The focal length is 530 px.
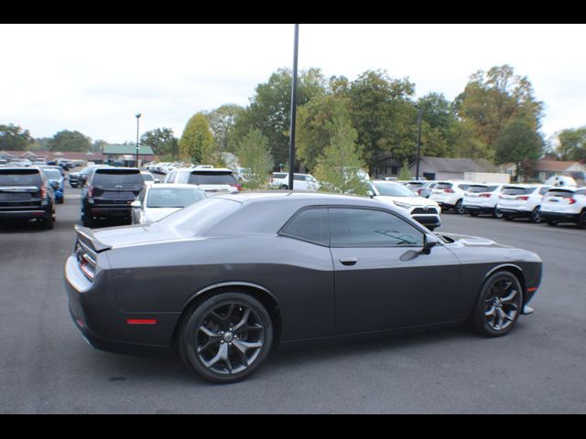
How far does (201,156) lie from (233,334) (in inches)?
1944

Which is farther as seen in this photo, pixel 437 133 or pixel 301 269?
pixel 437 133

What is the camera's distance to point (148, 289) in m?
4.00

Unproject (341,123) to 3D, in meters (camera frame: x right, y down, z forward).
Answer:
(1.61, -3.23, 17.89)

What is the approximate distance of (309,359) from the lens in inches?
190

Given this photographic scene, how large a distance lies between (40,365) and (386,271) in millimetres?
3086

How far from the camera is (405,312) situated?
4969 mm

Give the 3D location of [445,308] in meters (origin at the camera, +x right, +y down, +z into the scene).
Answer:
(1.49, 0.87, 5.22)

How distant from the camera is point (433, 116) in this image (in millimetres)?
79750

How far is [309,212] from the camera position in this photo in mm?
4789

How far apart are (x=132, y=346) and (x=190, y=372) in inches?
21.3

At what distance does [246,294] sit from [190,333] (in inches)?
21.1

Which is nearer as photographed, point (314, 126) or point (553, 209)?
point (553, 209)

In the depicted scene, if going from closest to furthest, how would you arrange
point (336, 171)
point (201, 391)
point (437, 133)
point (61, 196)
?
point (201, 391) < point (336, 171) < point (61, 196) < point (437, 133)

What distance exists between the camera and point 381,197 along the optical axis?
17.5 meters

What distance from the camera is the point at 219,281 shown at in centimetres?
417

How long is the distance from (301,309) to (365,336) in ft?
2.45

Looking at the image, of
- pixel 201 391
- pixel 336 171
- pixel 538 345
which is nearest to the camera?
pixel 201 391

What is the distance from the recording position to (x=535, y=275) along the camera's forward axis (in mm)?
5871

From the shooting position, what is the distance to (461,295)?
530cm

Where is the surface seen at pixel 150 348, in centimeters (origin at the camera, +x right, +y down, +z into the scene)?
(-109, 99, 409)

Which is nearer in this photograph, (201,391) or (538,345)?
(201,391)

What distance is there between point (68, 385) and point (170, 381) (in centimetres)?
77
